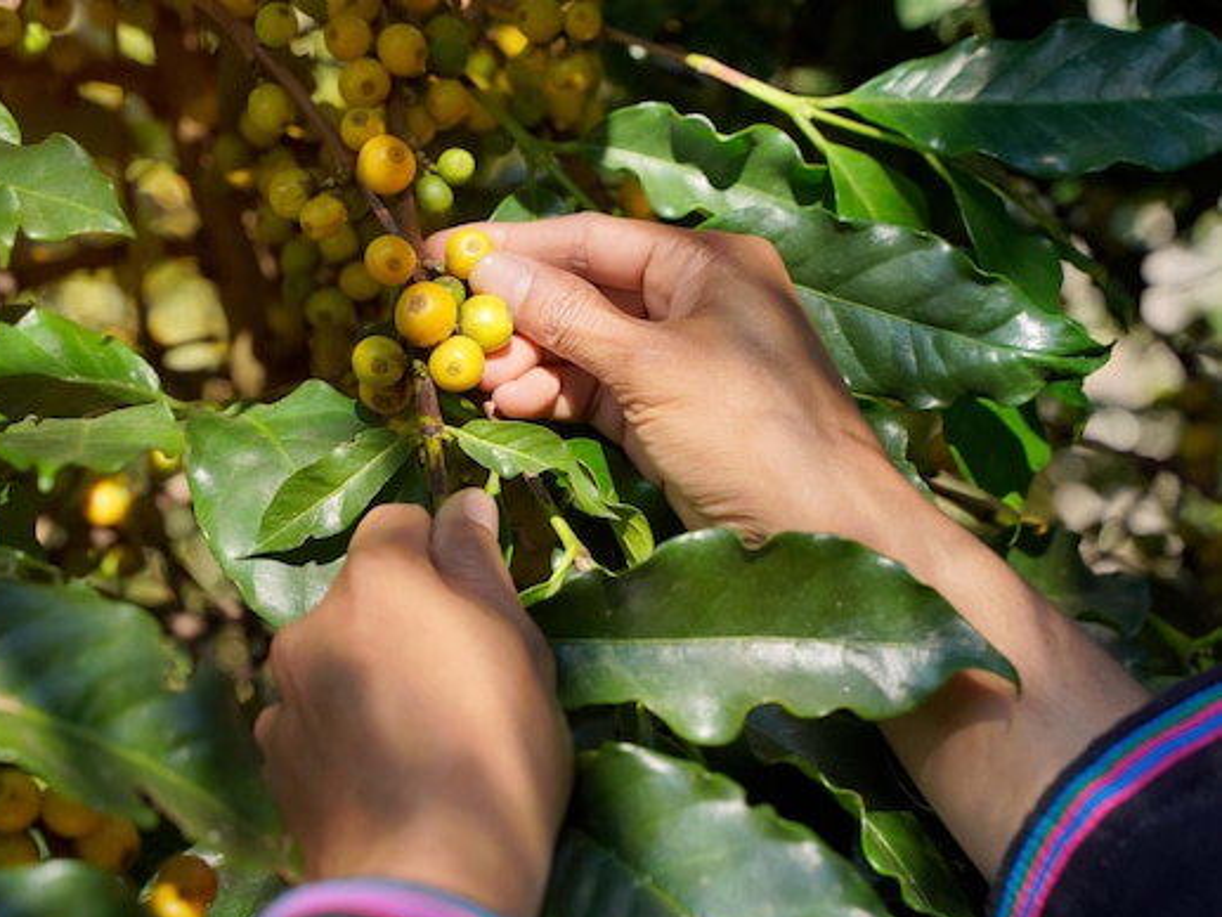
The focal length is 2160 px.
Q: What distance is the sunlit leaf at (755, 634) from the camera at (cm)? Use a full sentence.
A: The distance between the camera and the sunlit leaf at (755, 634) comes out to 48.7cm.
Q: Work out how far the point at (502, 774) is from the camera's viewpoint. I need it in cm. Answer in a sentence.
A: From where the picture was taken, the point at (502, 774) is about 44.3cm away.
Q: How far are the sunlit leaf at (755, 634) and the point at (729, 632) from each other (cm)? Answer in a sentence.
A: The segment joining the sunlit leaf at (755, 634) and the point at (729, 632) has a length of 0.6cm.
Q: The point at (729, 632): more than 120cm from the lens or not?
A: no
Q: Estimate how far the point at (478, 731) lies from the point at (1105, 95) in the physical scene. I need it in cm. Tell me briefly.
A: Straight-line distance, the point at (1105, 95) to the point at (478, 731): 31.3cm.
